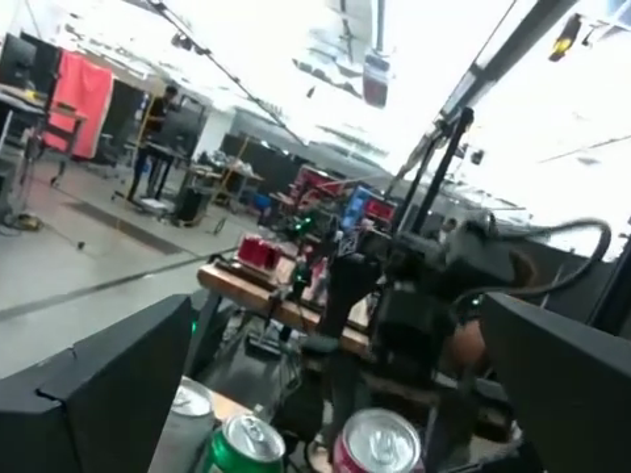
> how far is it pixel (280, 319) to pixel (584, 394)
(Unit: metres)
1.772 metres
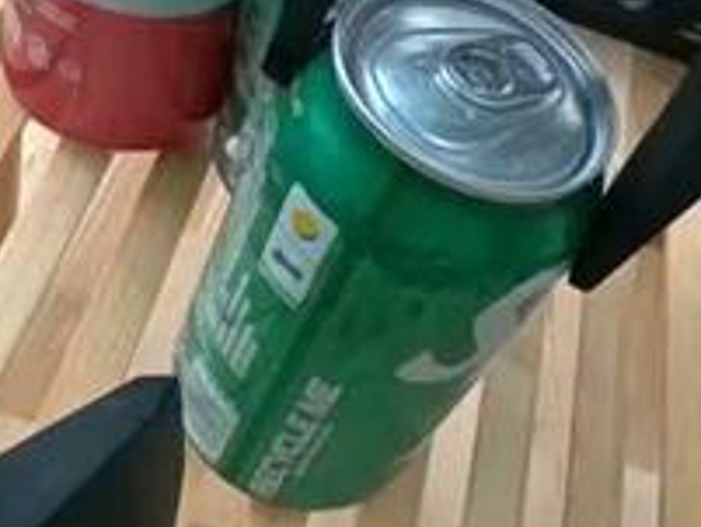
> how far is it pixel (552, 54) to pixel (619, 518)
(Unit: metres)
0.144 metres
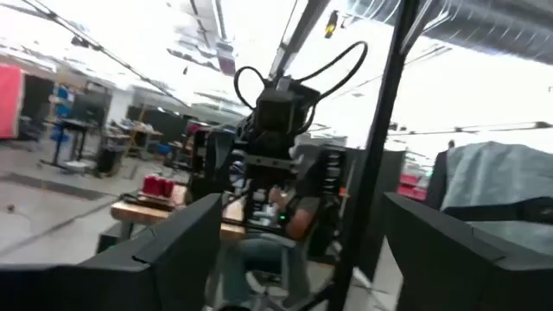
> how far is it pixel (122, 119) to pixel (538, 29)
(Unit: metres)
6.335 metres
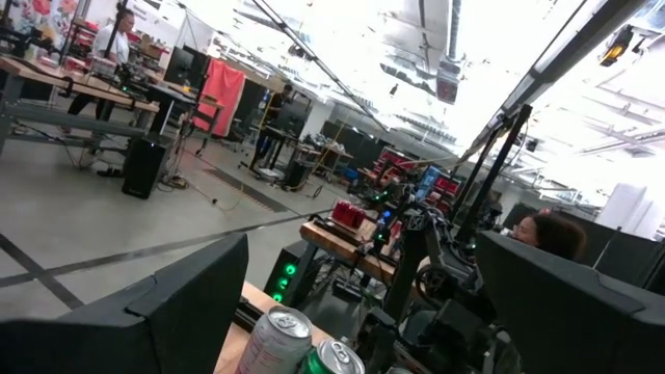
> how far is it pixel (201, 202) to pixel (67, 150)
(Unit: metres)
1.492 metres
